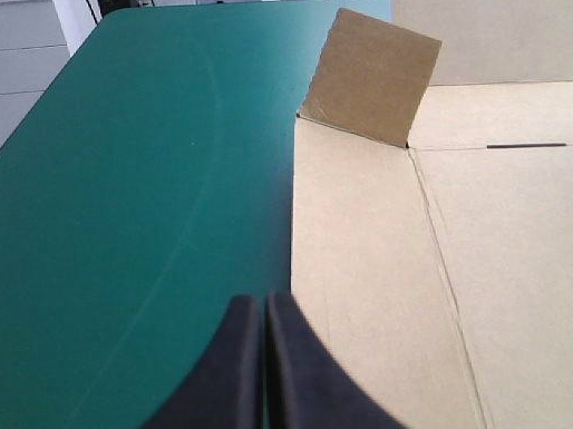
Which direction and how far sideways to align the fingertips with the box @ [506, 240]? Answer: Right by 16.3 centimeters.
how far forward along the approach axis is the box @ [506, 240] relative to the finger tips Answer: 22.4 centimeters.
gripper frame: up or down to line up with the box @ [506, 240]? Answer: Down.
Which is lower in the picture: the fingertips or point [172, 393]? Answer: Point [172, 393].
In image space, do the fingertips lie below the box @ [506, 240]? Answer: Yes.
